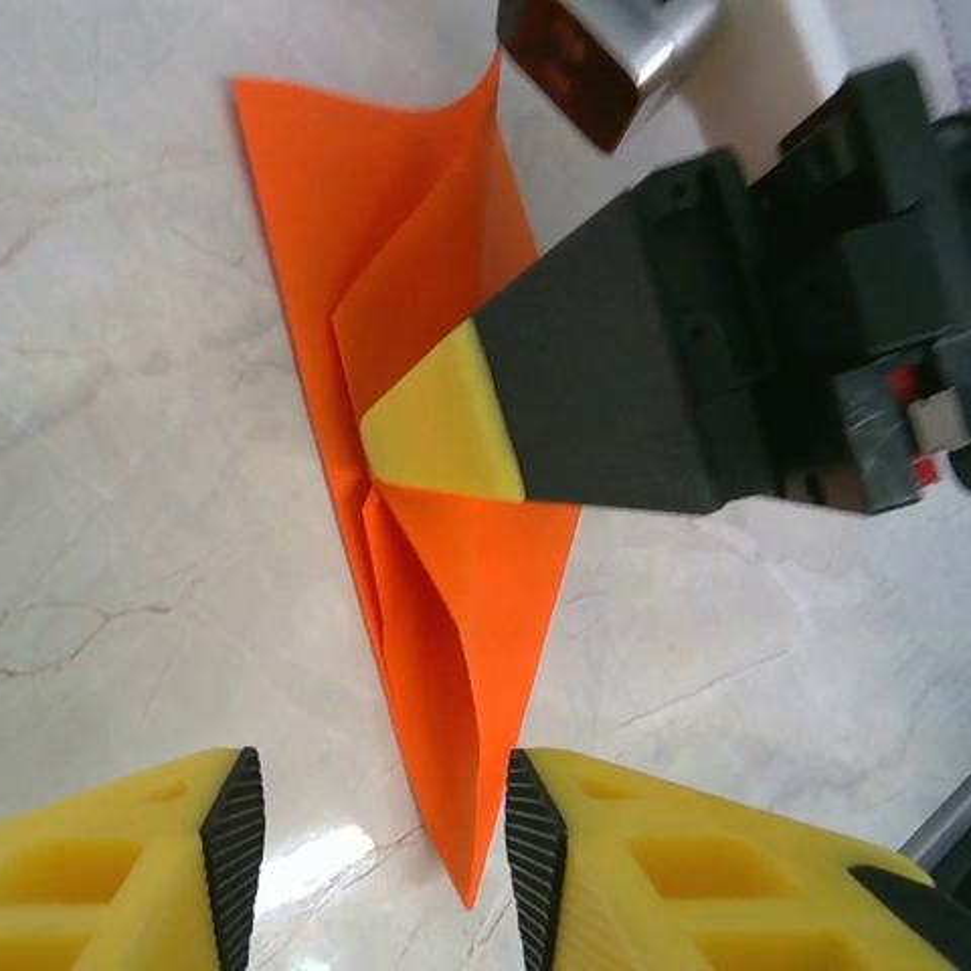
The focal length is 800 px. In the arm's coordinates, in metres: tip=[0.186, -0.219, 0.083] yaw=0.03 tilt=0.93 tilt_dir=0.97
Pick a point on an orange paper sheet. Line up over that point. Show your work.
Orange paper sheet: pixel (395, 221)
Spot straight below the gripper: (151, 756)
Gap right in the image ~ 0.053 m
Gap up in the image ~ 0.126 m
Image right, in the arm's axes = (cos(yaw), sin(yaw)) = (cos(0.03), sin(0.03)) = (1.000, 0.030)
Image up, in the arm's axes = (-sin(yaw), cos(yaw)) = (-0.030, 1.000)
Move = gap right * image right + gap up * image up = 0.053 * (1.000, 0.030) + 0.126 * (-0.030, 1.000) = (0.049, 0.128) m
Target = tip + move = (0.186, -0.219) + (0.049, 0.128) = (0.235, -0.091) m
Length of the move = sqrt(0.049**2 + 0.128**2) = 0.137 m
Lined up before moving (within 0.02 m)? 0.137 >= 0.02, so no
